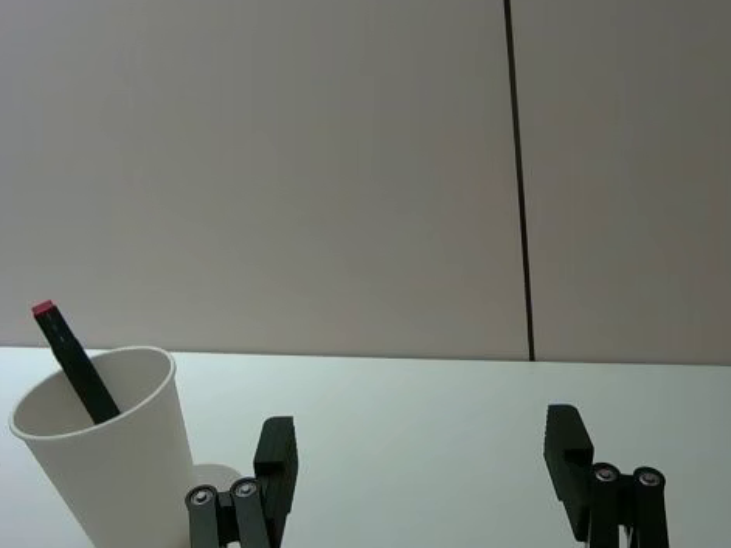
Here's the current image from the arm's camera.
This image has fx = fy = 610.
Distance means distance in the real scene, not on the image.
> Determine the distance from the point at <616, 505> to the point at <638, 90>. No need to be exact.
around 32 cm
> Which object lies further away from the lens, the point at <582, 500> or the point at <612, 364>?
the point at <612, 364>
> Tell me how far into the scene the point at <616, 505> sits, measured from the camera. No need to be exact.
around 14 cm
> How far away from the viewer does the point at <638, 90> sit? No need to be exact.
around 38 cm
